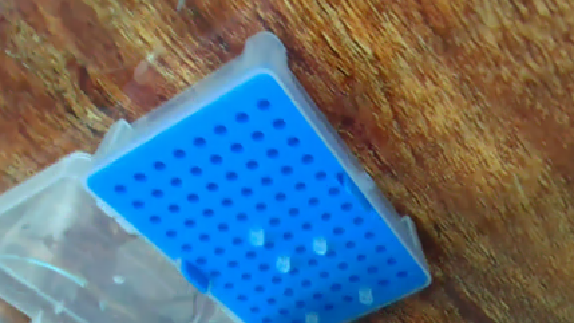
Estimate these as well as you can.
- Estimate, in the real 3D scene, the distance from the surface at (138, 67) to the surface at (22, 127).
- 5.5 centimeters
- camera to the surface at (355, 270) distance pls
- 24.6 centimeters
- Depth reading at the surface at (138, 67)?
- 23.1 centimeters
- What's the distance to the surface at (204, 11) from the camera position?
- 21.8 centimeters
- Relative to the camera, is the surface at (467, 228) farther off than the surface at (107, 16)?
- Yes
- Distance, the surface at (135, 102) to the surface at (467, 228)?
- 15.7 centimeters
